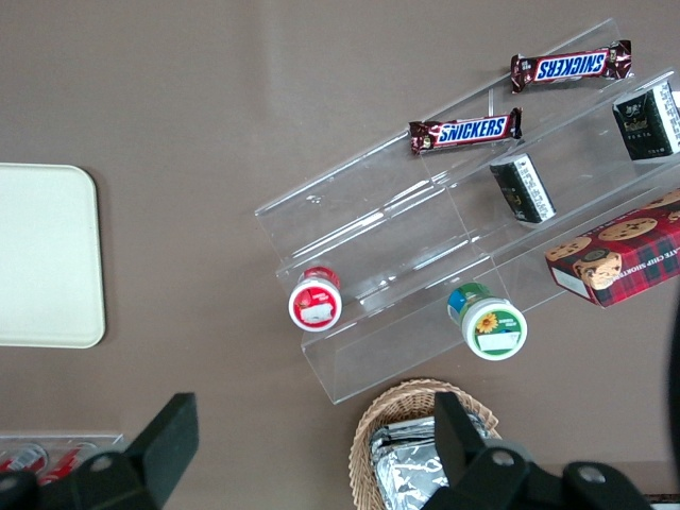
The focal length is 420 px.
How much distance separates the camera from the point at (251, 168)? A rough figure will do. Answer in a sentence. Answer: Judging by eye, the point at (251, 168) is 0.57 metres from the camera.
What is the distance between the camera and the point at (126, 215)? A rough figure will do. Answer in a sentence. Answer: Looking through the camera, the point at (126, 215) is about 0.58 metres away.
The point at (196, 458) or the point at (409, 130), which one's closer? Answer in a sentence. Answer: Depth-wise, of the point at (409, 130) and the point at (196, 458), the nearer is the point at (409, 130).
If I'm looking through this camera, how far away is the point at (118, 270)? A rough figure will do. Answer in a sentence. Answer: In camera coordinates, the point at (118, 270) has a depth of 0.59 metres.
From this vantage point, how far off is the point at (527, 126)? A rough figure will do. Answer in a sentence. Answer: The camera's distance to the point at (527, 126) comes out to 0.56 metres.
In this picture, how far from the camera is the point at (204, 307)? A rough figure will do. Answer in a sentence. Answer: The depth of the point at (204, 307) is 0.60 metres.
